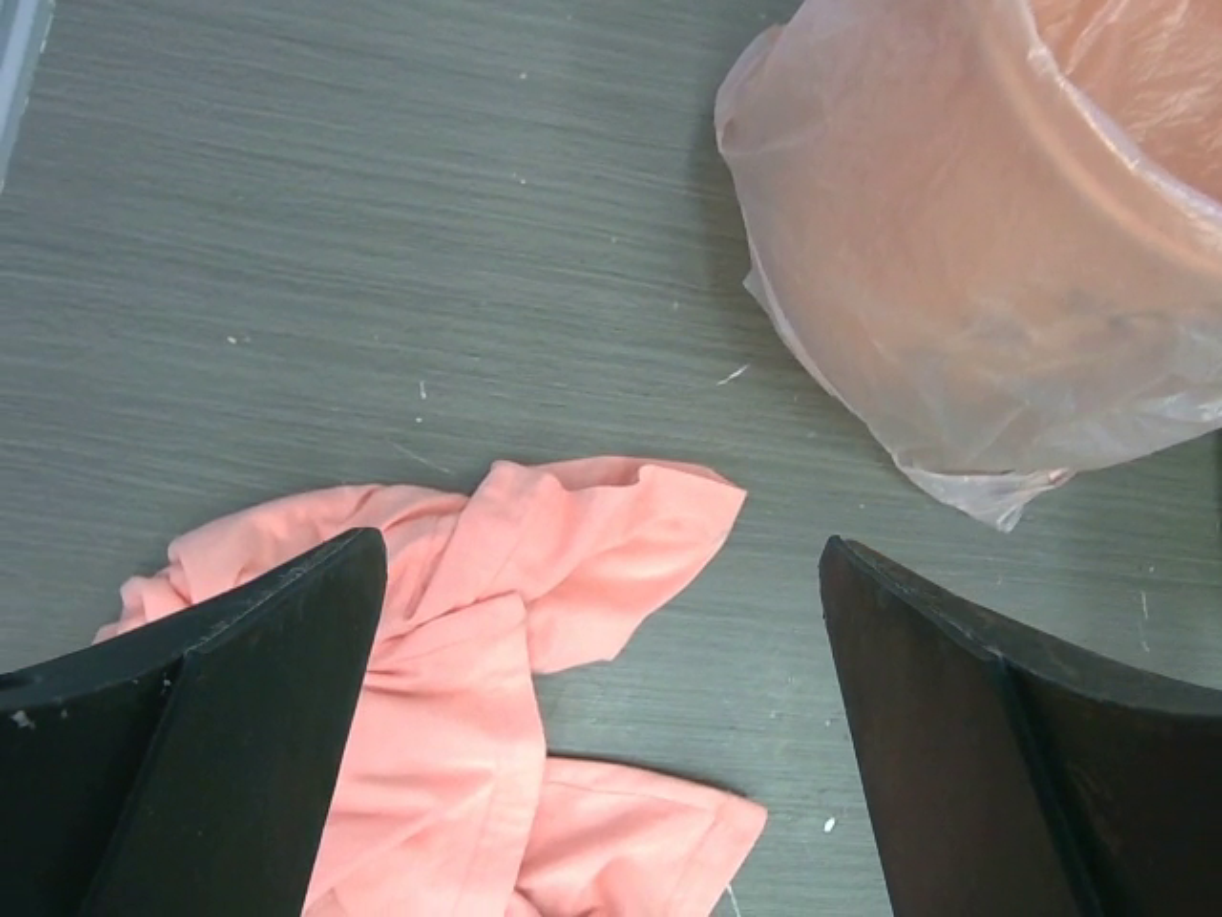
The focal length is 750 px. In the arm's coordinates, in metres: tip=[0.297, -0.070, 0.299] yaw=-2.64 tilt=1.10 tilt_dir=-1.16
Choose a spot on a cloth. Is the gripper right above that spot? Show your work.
Cloth: pixel (506, 631)
Spot straight below the gripper: (519, 590)
Error right in the picture ≈ -0.006 m
Error up in the picture ≈ -0.021 m
Picture right, in the arm's axes = (cos(yaw), sin(yaw)) = (cos(-2.64), sin(-2.64)) = (-0.877, -0.481)
Picture up, in the arm's axes = (-sin(yaw), cos(yaw)) = (0.481, -0.877)
Move = error right * picture right + error up * picture up = -0.006 * (-0.877, -0.481) + (-0.021) * (0.481, -0.877) = (-0.005, 0.021) m
Goal = tip + move = (0.297, -0.070) + (-0.005, 0.021) = (0.292, -0.049) m
Distance to move = sqrt((-0.005)^2 + 0.021^2) = 0.022 m
Lined up (within 0.02 m)? 0.022 >= 0.02, so no
